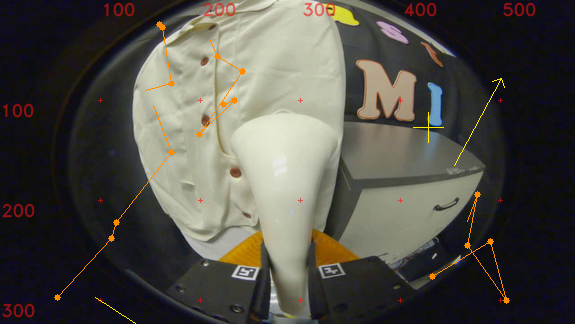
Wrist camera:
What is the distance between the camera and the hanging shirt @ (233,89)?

12.9 centimeters

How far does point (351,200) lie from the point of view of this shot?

15.3 centimeters

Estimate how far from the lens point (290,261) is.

8.7 centimeters

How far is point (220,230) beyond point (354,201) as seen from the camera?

6.9 centimeters

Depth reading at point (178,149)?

16.0 centimeters

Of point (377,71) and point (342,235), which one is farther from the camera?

point (377,71)

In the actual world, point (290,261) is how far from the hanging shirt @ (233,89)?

19.5 centimeters

